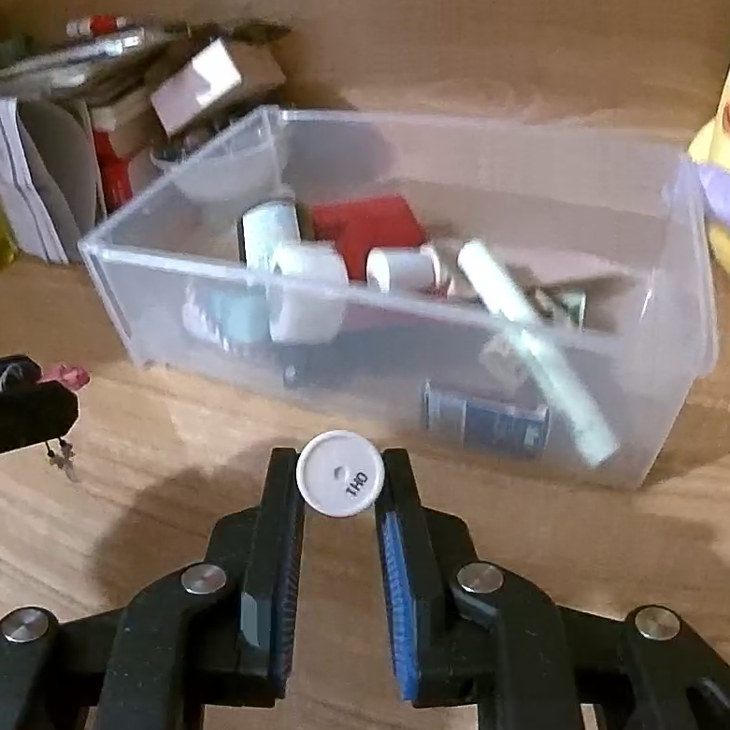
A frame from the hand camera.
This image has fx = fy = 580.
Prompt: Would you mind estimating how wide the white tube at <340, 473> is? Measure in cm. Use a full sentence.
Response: To fit around the white tube at <340, 473>, the fingers should spread 1.7 centimeters.

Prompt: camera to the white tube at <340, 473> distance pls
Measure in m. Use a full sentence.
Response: Along the camera's viewing axis, the white tube at <340, 473> is 0.114 meters out.

